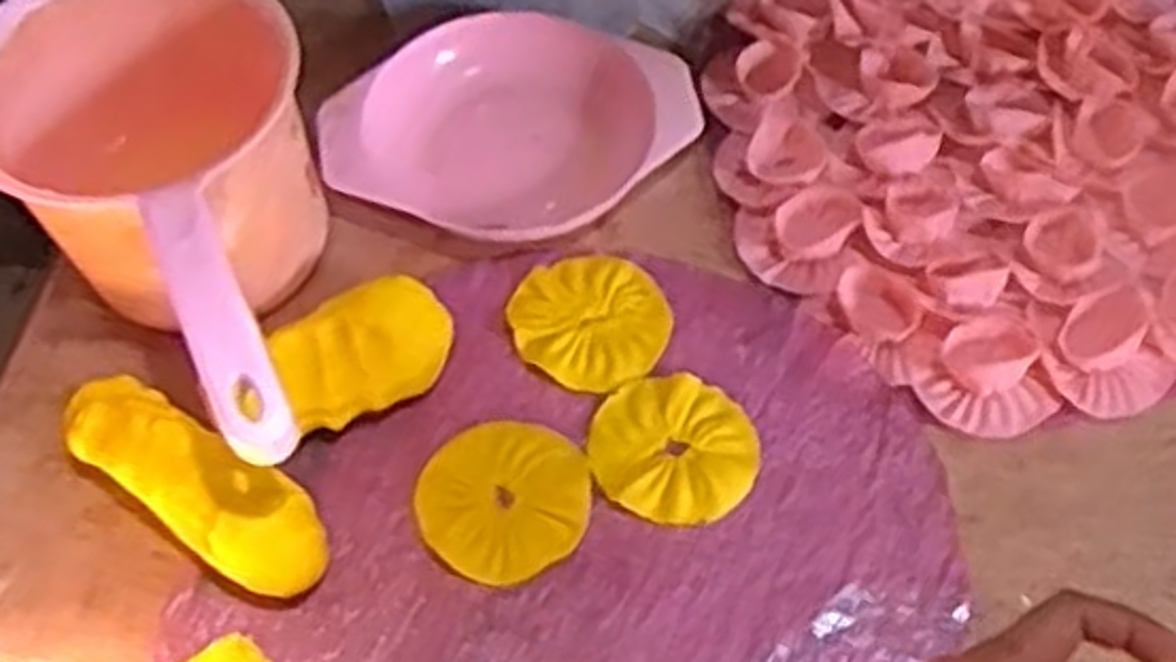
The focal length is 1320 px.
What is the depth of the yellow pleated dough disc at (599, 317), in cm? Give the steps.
Opposite edges: (505, 323), (673, 323)
True size ≈ 8.4 cm
Size in pixels = 673 - 505 = 168 px
Depth = focal length * true size / size in pixels = 1320 * 8.4 / 168 = 66.0 cm
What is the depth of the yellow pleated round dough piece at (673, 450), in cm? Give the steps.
Opposite edges: (585, 450), (761, 450)
True size ≈ 8.4 cm
Size in pixels = 761 - 585 = 176 px
Depth = focal length * true size / size in pixels = 1320 * 8.4 / 176 = 63.0 cm
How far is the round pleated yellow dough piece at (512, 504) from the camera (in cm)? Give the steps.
Opposite edges: (412, 504), (592, 504)
True size ≈ 8.2 cm
Size in pixels = 592 - 412 = 180 px
Depth = focal length * true size / size in pixels = 1320 * 8.2 / 180 = 60.1 cm
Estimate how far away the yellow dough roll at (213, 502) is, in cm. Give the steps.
Opposite edges: (80, 387), (319, 581)
True size ≈ 13.7 cm
Size in pixels = sqrt((319 - 80)^2 + (581 - 387)^2) = 308 px
Depth = focal length * true size / size in pixels = 1320 * 13.7 / 308 = 58.7 cm
